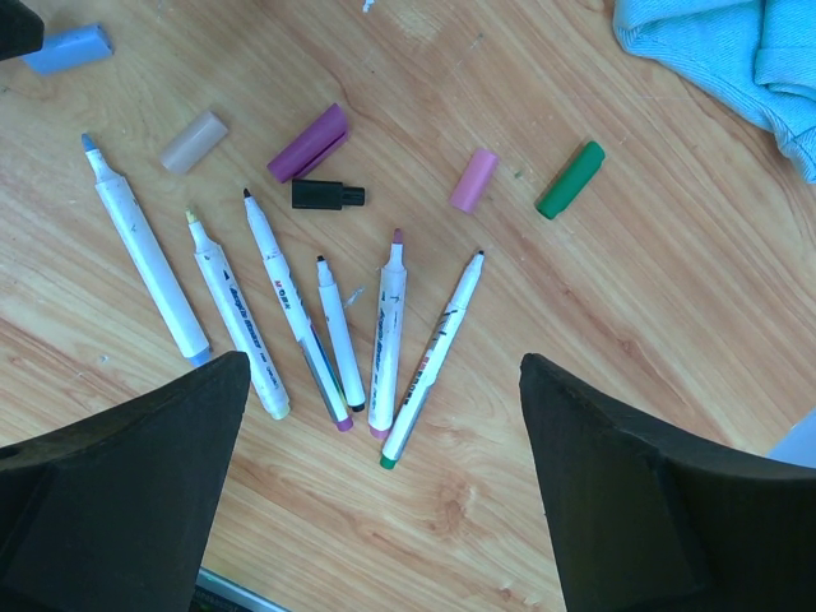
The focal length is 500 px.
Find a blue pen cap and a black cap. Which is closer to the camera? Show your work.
Blue pen cap: pixel (69, 50), depth ~ 19.5 cm
Black cap: pixel (310, 194), depth ~ 22.4 cm
Depths: 19.5 < 22.4
Answer: blue pen cap
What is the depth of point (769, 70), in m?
0.24
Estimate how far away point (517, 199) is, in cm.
25.4
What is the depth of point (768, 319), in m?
0.30
